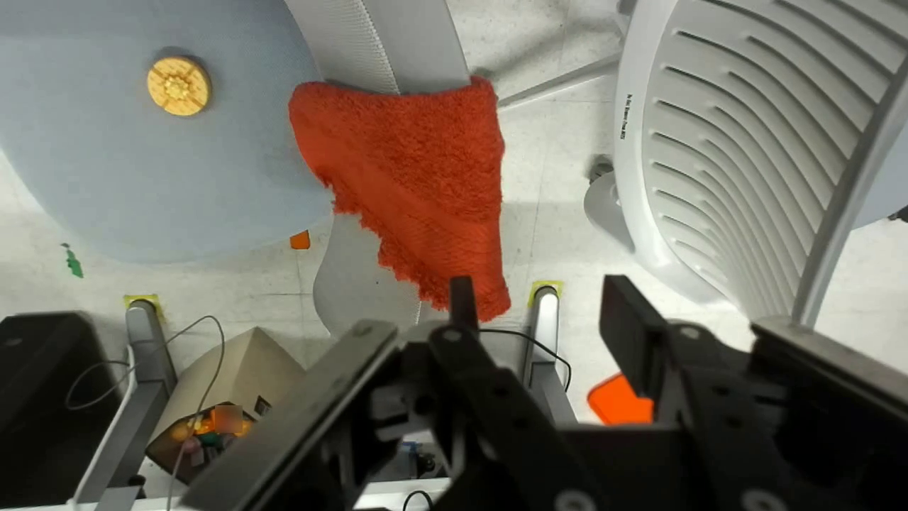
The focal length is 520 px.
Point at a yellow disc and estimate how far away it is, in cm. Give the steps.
Location: (178, 79)
Edges: (179, 57), (179, 115)
Apparent span = 115 - 57 = 58 px
True span ~ 7.1 cm
Distance from the camera = focal length * true span / apparent span = 520 * 7.1 / 58 = 63.7 cm
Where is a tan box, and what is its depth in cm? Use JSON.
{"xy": [259, 370], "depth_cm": 131.6}
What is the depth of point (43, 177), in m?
0.708
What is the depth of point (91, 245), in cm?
75.9
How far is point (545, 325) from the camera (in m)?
1.495
